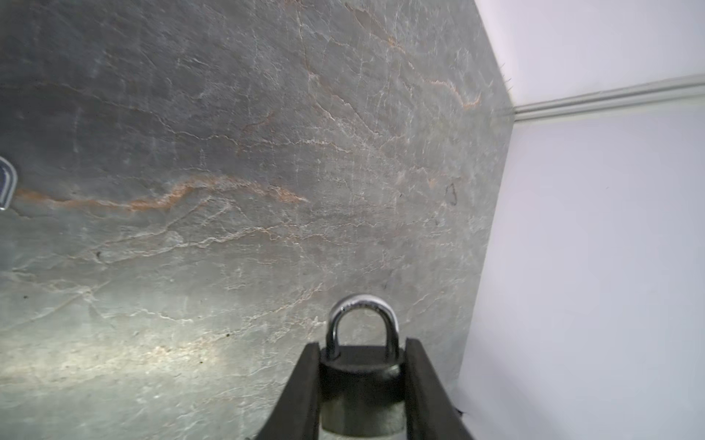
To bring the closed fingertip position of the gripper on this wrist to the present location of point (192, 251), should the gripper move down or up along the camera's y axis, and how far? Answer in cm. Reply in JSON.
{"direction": "up", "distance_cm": 2.8}

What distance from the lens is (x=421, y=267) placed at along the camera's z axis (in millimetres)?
384

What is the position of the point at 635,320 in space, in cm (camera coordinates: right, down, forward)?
(49.8, 17.4, 44.1)

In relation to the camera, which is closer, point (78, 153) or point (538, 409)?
point (78, 153)

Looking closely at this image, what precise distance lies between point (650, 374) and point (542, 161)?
1.360 feet

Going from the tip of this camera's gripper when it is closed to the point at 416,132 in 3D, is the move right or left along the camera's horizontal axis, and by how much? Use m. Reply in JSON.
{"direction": "right", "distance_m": 0.082}

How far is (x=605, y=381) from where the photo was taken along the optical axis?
445 millimetres

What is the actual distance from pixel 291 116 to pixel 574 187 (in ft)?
2.056

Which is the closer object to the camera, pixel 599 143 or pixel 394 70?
pixel 394 70

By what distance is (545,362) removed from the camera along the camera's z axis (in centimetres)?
49.9

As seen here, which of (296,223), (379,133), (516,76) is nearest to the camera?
(296,223)

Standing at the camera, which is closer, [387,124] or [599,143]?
[387,124]

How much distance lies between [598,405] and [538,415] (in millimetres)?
101

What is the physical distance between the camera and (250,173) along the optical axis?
191 millimetres

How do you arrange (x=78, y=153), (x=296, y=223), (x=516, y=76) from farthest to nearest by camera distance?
(x=516, y=76) → (x=296, y=223) → (x=78, y=153)

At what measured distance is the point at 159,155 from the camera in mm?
153

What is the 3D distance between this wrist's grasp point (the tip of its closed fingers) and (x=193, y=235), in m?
0.140

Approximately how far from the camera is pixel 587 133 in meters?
0.554

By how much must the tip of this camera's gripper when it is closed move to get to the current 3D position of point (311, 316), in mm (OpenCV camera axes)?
(-45, 42, 152)

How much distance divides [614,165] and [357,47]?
0.598m

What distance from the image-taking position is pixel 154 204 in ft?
0.504

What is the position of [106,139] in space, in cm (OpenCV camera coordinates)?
(-13.9, -4.0, 13.6)

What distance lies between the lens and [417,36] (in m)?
0.317

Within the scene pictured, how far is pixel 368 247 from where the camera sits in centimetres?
29.5

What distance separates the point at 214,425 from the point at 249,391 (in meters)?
0.029

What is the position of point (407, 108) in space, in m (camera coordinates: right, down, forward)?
(0.065, -0.130, 0.319)

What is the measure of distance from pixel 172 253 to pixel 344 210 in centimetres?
15.0
